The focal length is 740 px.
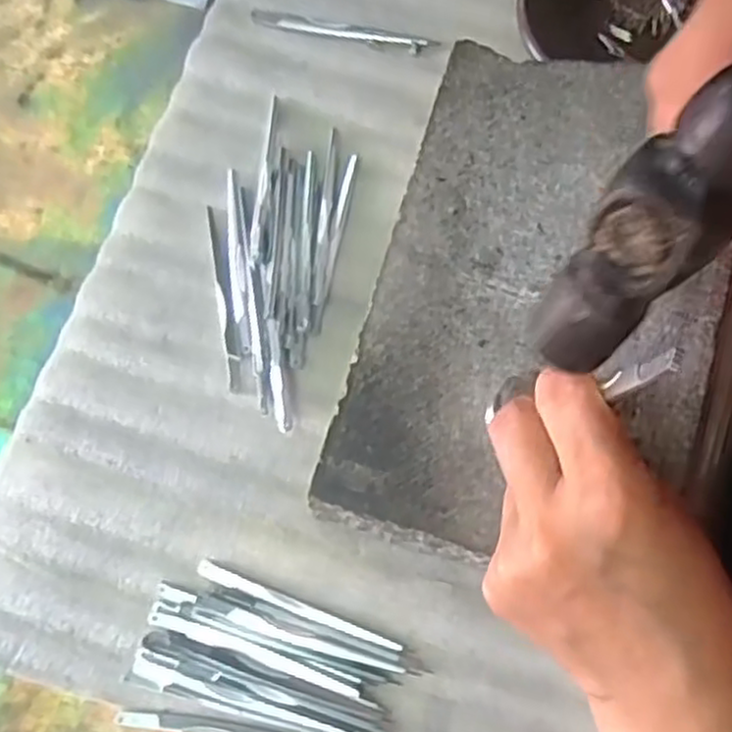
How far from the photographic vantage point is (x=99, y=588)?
1.202 feet

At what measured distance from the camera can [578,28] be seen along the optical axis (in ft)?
1.37

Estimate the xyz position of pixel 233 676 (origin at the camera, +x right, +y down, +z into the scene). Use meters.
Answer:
(-0.059, 0.144, 0.342)

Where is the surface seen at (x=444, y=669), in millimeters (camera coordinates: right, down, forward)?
(38, 143, 336)

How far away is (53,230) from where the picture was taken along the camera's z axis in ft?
1.42

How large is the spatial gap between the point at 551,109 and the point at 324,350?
0.526ft

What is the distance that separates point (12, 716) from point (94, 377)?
0.16 metres

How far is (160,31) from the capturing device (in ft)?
1.49

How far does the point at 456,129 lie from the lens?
34.9 cm

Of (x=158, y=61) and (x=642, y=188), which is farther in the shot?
(x=158, y=61)

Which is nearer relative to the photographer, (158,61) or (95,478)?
(95,478)

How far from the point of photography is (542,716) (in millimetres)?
323

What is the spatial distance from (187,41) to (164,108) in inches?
1.66

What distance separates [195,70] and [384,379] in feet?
0.76

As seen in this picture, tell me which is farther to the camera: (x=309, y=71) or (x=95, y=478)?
(x=309, y=71)

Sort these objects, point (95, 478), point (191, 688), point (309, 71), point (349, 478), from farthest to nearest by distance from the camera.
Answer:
1. point (309, 71)
2. point (95, 478)
3. point (191, 688)
4. point (349, 478)

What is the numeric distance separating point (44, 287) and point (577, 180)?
0.923 feet

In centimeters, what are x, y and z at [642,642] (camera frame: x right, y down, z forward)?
(8.5, 8.5, 21.3)

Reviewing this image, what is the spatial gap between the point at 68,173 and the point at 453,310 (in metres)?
0.25

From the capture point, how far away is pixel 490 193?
33.9 cm

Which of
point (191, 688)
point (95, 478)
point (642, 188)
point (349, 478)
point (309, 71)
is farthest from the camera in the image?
point (309, 71)

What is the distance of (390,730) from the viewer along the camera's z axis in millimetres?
330

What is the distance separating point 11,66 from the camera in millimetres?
464
